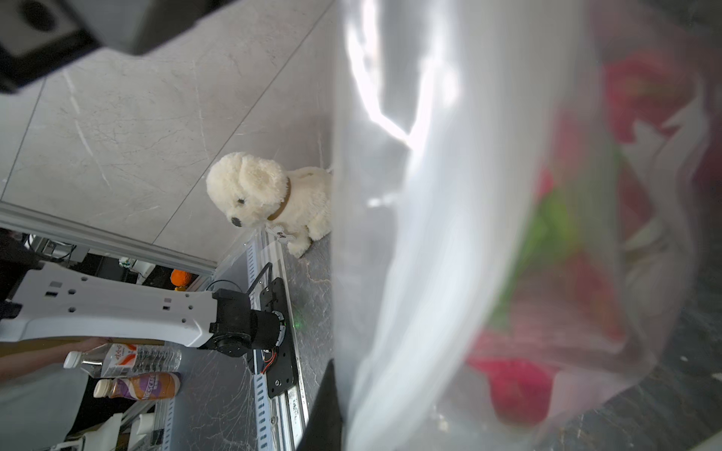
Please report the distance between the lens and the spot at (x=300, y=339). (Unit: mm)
452 mm

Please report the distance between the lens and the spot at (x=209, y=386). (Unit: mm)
570 mm

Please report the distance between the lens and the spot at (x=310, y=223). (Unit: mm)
473 mm

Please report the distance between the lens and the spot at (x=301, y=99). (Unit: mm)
517 mm

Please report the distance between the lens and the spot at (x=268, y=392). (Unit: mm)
445 mm

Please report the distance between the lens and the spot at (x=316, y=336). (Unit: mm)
431 mm

